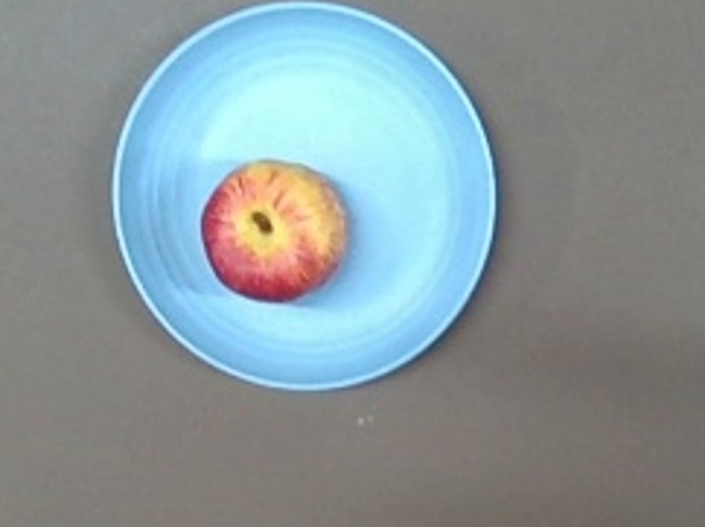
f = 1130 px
**Question:** Which object, the light blue plate seen at (333,88) or the apple seen at (275,225), has the smaller real-world dimensions?
**Answer:** The apple.

**Question:** Relative to the photo, should the apple seen at (275,225) be pushed down or up so it arrives at the light blue plate seen at (333,88)?
**Answer:** Up.

